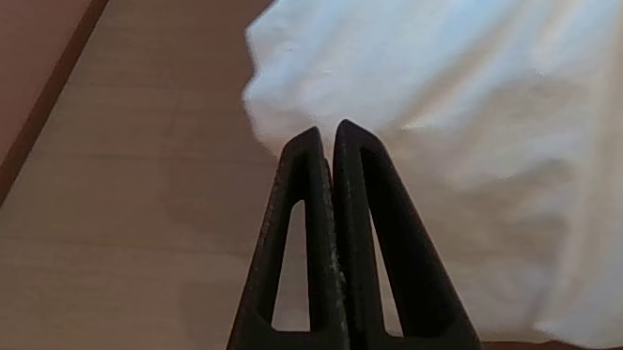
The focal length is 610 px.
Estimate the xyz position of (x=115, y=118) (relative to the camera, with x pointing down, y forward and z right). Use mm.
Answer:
(-117, 1245, -406)

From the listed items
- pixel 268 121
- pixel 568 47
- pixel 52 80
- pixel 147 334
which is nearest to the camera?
pixel 568 47

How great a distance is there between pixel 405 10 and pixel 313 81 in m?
0.10

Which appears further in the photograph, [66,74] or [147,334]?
[66,74]

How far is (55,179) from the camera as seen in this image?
1139 mm

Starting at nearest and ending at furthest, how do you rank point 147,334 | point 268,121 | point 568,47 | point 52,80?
1. point 568,47
2. point 268,121
3. point 147,334
4. point 52,80

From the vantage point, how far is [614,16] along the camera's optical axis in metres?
0.47

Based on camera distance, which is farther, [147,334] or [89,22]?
[89,22]

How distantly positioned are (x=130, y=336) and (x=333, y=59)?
61.4 centimetres

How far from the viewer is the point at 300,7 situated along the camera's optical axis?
21.91 inches

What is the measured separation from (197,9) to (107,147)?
0.48 metres

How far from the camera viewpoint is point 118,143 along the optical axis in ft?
3.93

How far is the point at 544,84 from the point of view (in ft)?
1.56

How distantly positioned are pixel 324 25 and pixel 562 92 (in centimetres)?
20.4

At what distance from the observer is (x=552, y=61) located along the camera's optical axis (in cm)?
47.1

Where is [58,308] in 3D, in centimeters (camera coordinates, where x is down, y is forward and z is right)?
(21.8, 97.0, -41.1)

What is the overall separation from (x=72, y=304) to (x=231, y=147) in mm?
412

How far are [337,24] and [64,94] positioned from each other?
0.95 m

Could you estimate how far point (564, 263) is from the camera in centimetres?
52.3

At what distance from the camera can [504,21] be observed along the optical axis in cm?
48.2

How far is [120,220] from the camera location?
1.08 meters

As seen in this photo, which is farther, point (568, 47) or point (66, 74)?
point (66, 74)

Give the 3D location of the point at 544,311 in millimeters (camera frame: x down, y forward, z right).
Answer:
(123, 557, 209)
